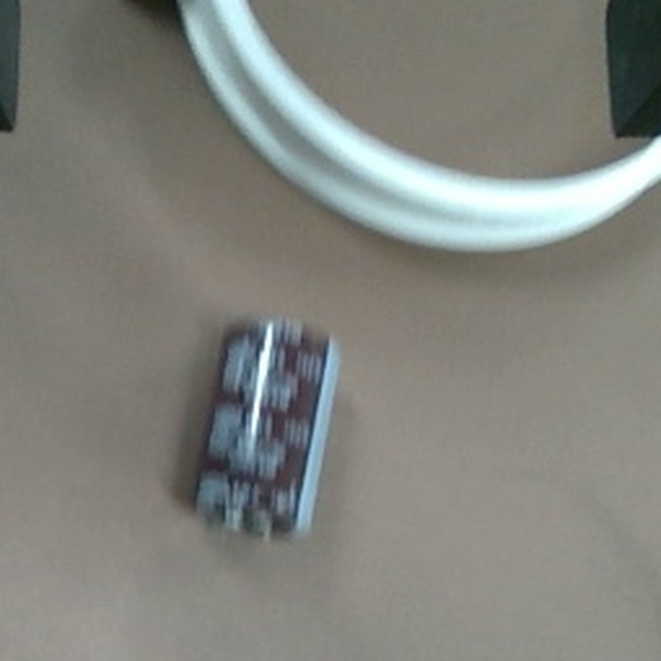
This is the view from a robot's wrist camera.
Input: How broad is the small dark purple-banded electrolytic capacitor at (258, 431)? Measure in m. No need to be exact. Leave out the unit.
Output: 0.03
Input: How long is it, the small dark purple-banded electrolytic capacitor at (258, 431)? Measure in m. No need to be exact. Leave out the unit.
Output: 0.05
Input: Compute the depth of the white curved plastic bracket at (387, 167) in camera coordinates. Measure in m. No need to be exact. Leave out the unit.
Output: 0.25
